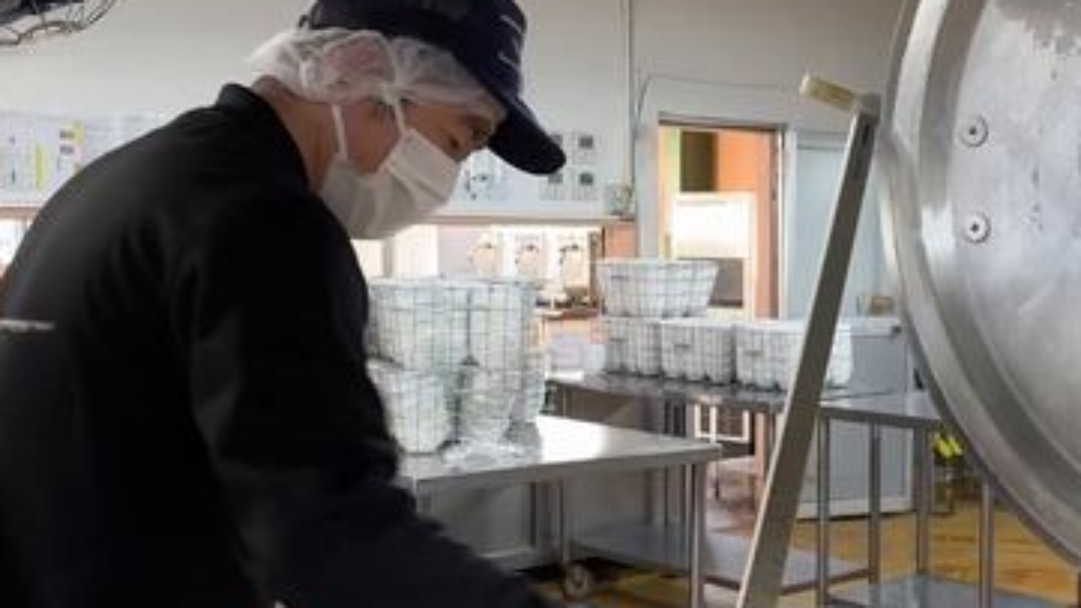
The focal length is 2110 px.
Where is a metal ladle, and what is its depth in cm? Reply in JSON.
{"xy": [774, 534], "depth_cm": 201.1}
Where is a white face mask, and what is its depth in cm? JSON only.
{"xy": [387, 184], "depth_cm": 231.3}
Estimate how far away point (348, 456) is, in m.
1.944
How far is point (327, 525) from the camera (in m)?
1.919
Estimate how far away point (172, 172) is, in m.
2.043
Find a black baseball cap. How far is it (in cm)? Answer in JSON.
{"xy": [450, 28], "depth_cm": 224.1}
